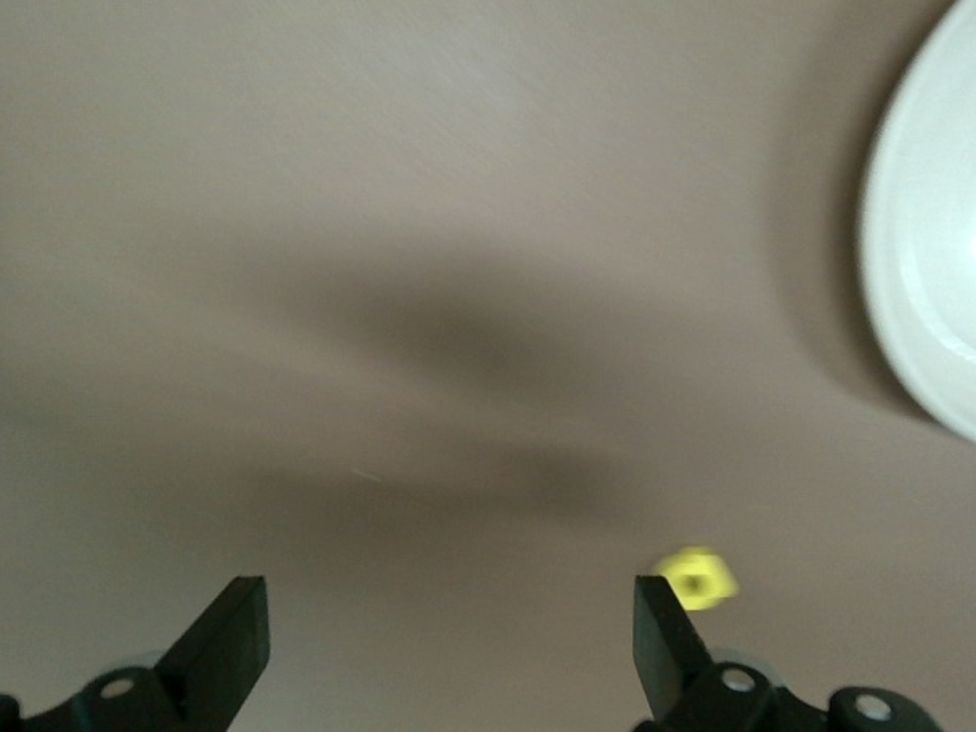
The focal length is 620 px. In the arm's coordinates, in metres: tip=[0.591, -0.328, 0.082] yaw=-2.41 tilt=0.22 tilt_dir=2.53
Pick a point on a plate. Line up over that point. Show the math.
Plate: at (930, 203)
Going straight down, the gripper lands at: (453, 443)
Offset right in the image ≈ 0.180 m
Offset up in the image ≈ 0.090 m
Image right, in the arm's axes = (cos(yaw), sin(yaw)) = (cos(-2.41), sin(-2.41)) = (-0.744, -0.668)
Image up, in the arm's axes = (-sin(yaw), cos(yaw)) = (0.668, -0.744)
Move = offset right * image right + offset up * image up = 0.180 * (-0.744, -0.668) + 0.090 * (0.668, -0.744) = (-0.074, -0.187) m
Target = tip + move = (0.591, -0.328) + (-0.074, -0.187) = (0.517, -0.515) m
Length of the move = sqrt((-0.074)^2 + (-0.187)^2) = 0.201 m
Already lined up (within 0.02 m)? 0.201 >= 0.02, so no
